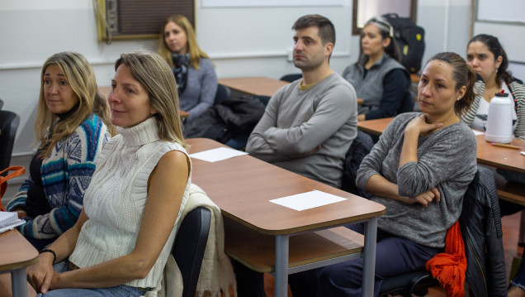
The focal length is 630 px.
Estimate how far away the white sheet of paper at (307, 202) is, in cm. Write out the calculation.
Edge pixels: (269, 201), (346, 198)
True span ≈ 27.0 cm
Span in pixels = √((346 - 269)² + (201 - 198)²) = 77 px
Depth = focal length × true span / span in pixels = 630 × 27.0 / 77 = 220.9 cm
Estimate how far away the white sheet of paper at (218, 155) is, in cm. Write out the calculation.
Edge pixels: (189, 156), (247, 153)
True span ≈ 26.8 cm
Span in pixels = √((247 - 189)² + (156 - 153)²) = 58 px
Depth = focal length × true span / span in pixels = 630 × 26.8 / 58 = 291.1 cm
